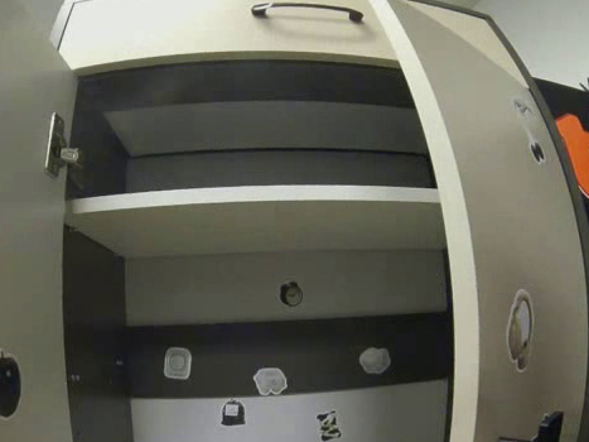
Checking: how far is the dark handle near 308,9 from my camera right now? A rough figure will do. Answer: 397 millimeters.
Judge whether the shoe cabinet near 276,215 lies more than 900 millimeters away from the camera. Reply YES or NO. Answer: NO.
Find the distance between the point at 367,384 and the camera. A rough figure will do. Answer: 561 millimeters.
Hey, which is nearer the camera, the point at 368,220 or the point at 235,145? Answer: The point at 368,220.
